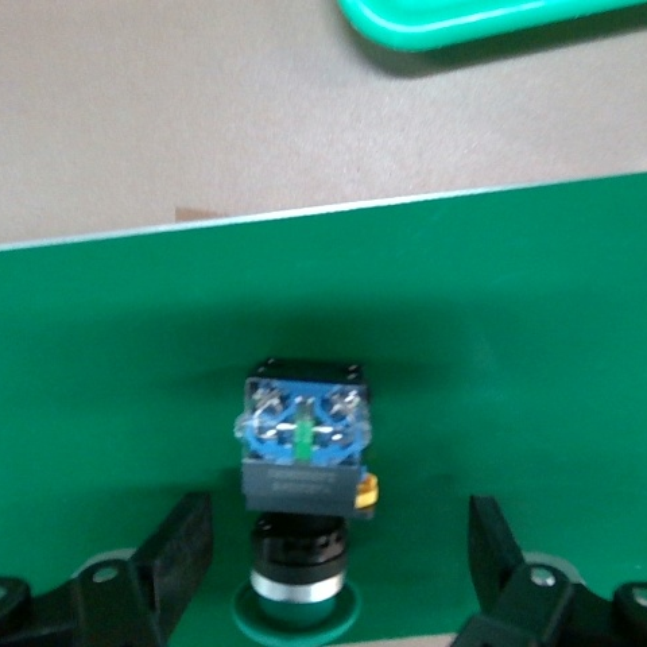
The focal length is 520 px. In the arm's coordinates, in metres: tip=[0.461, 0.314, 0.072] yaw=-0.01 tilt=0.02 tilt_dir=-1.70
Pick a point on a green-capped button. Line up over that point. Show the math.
Green-capped button: pixel (303, 506)
Spot straight below the gripper: (343, 515)
Offset right in the picture ≈ -0.009 m
Offset up in the picture ≈ 0.013 m
Picture right, in the arm's axes = (cos(yaw), sin(yaw)) = (cos(-0.01), sin(-0.01)) = (1.000, -0.010)
Picture up, in the arm's axes = (-sin(yaw), cos(yaw)) = (0.010, 1.000)
Move = offset right × picture right + offset up × picture up = -0.009 × (1.000, -0.010) + 0.013 × (0.010, 1.000) = (-0.009, 0.013) m
Goal = tip + move = (0.461, 0.314) + (-0.009, 0.013) = (0.452, 0.327) m
Distance to move = √((-0.009)² + 0.013²) = 0.016 m
Lined up to begin with (within 0.02 m)? 0.016 < 0.02, so yes
